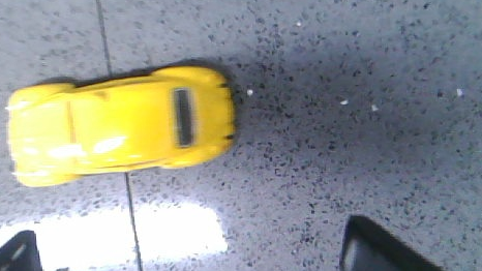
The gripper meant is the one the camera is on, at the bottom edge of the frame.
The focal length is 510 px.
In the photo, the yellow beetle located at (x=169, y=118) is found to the left of the gripper.
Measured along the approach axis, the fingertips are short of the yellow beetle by 11 centimetres.
